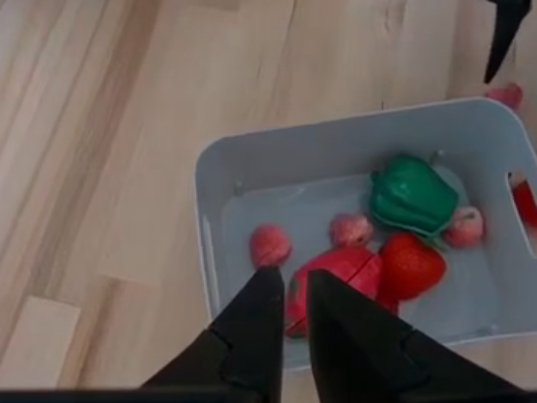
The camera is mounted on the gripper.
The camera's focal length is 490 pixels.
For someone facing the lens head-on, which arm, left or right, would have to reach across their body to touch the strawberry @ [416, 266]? right
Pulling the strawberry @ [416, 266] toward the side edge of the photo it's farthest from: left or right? left
